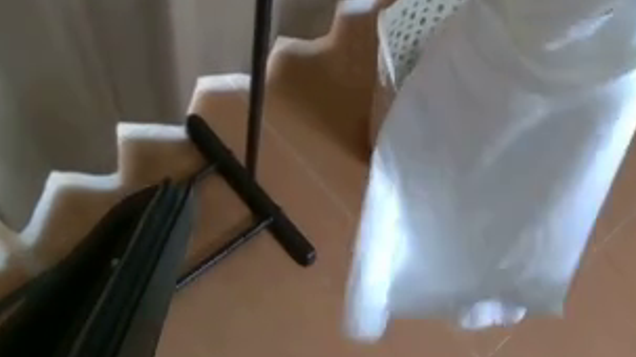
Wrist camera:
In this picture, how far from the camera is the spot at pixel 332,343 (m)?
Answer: 1.33 metres
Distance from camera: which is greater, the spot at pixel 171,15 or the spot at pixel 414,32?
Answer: the spot at pixel 414,32
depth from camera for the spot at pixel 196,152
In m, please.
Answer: 1.48 metres
